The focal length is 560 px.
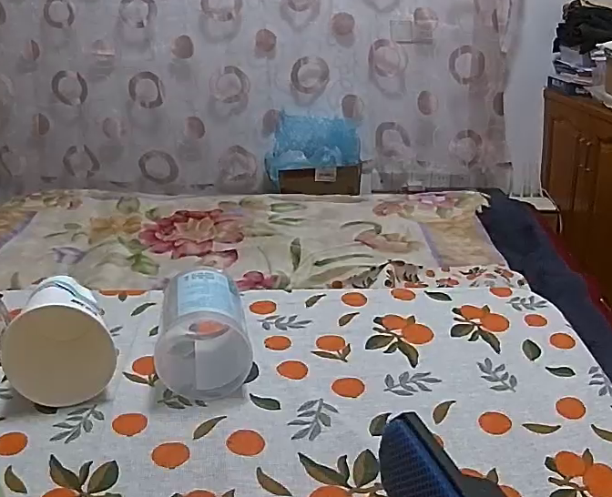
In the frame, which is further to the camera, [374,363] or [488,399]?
[374,363]

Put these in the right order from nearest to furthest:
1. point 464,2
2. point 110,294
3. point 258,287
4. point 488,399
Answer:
point 488,399
point 110,294
point 258,287
point 464,2

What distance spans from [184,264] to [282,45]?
1231 millimetres

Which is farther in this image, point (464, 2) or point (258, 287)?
point (464, 2)

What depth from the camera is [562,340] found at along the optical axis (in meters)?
0.389

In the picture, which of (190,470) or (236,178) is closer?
(190,470)

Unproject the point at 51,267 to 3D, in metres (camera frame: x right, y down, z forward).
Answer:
(-0.535, 0.039, 1.101)

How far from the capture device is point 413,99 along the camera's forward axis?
2134mm

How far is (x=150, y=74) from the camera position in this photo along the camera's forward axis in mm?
2087

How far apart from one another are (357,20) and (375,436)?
78.76 inches

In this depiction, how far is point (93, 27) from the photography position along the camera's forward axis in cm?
199.6

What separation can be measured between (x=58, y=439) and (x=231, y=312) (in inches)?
5.03

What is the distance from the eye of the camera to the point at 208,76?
6.916 feet

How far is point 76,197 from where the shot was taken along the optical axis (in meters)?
1.508

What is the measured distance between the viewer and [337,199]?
155.1cm

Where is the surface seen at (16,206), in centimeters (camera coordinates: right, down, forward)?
(-78.5, -12.2, 139.0)

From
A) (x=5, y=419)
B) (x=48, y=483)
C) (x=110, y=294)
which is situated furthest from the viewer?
(x=110, y=294)

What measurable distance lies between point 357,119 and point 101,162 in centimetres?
106.4

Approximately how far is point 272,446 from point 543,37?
226.8 centimetres

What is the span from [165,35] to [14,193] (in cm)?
98.0

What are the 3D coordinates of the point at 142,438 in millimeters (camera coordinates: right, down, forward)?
(-89, 108, 295)

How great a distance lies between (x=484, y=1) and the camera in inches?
77.95

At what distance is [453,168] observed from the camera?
2207 millimetres
